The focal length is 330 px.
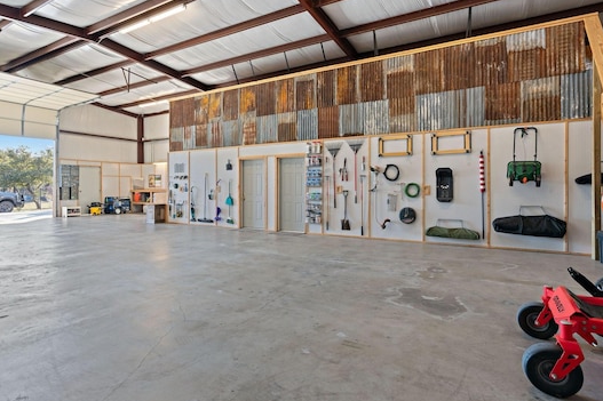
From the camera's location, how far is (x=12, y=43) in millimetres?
8862

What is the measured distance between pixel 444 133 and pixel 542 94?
6.07 ft

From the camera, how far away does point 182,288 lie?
152 inches

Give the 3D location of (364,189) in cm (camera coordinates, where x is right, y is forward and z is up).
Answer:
(153, 815, 30)

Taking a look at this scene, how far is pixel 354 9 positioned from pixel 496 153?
4697 millimetres

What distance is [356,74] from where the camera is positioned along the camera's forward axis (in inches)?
326

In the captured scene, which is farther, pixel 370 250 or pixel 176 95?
pixel 176 95

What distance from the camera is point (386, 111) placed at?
26.1 feet

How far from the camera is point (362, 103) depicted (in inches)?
324

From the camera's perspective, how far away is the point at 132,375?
2.05m

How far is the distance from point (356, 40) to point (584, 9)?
524cm

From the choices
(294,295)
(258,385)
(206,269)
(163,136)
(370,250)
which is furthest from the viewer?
(163,136)

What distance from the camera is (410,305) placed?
3.44 metres

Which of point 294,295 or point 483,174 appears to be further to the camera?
point 483,174

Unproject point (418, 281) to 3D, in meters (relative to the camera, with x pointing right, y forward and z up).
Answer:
(1.50, 4.36, -1.04)

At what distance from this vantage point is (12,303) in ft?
10.8

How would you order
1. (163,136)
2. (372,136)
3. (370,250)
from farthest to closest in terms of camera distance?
(163,136), (372,136), (370,250)

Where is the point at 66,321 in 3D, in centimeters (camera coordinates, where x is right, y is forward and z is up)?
(-210, 285, -108)

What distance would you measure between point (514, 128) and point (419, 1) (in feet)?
11.7

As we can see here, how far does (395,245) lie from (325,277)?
325 cm

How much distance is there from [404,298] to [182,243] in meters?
5.07

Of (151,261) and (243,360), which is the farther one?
(151,261)

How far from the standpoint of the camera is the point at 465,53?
7163mm
